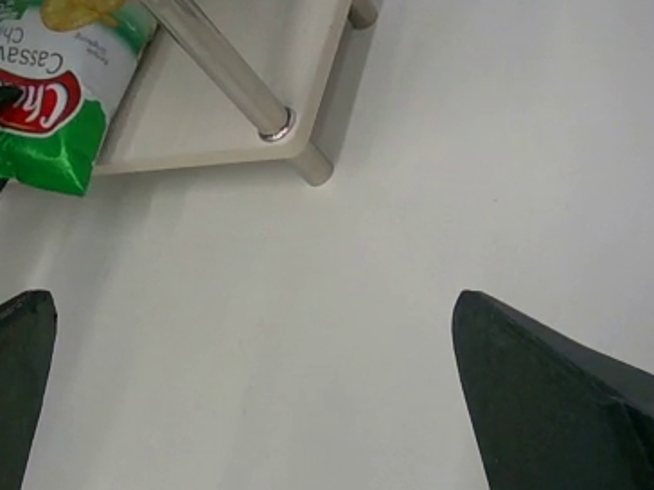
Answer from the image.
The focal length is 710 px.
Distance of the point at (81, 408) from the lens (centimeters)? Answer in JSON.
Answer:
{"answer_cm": 55.2}
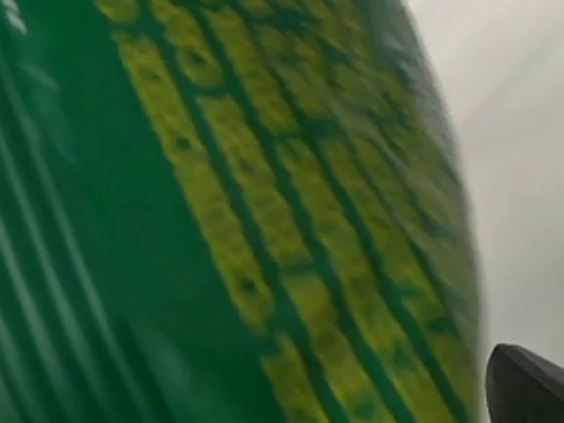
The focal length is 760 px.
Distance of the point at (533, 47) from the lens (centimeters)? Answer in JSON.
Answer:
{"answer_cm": 42.6}
